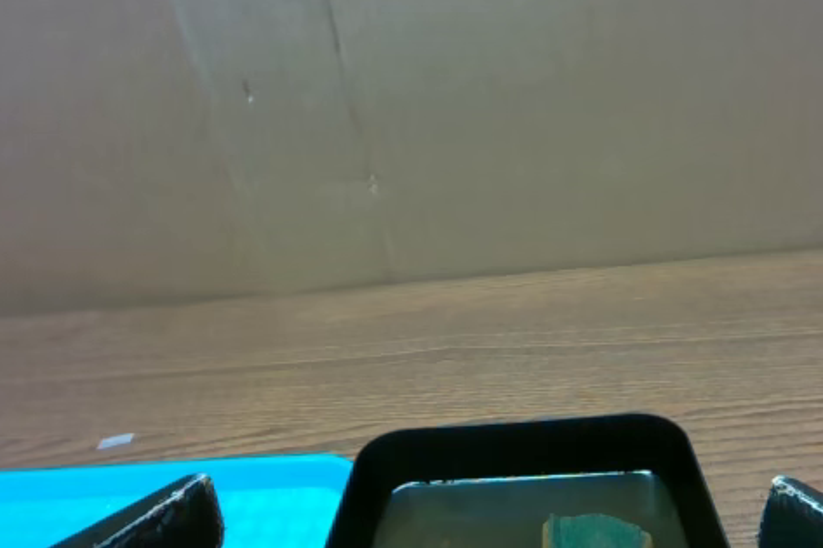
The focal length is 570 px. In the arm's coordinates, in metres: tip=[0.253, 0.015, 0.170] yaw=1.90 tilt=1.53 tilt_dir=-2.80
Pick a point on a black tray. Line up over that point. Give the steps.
Black tray: pixel (454, 489)
Spot straight below the gripper: below the picture
Gap right in the picture ~ -0.044 m
Gap up in the picture ~ 0.187 m
Picture right, in the arm's axes = (cos(yaw), sin(yaw)) = (cos(1.90), sin(1.90)) = (-0.323, 0.946)
Picture up, in the arm's axes = (-sin(yaw), cos(yaw)) = (-0.946, -0.323)
Move = gap right * picture right + gap up * picture up = -0.044 * (-0.323, 0.946) + 0.187 * (-0.946, -0.323) = (-0.163, -0.102) m
Goal = tip + move = (0.253, 0.015) + (-0.163, -0.102) = (0.090, -0.087) m
Length of the move = sqrt((-0.163)**2 + (-0.102)**2) = 0.192 m
Already lined up (within 0.02 m)? 0.192 >= 0.02, so no
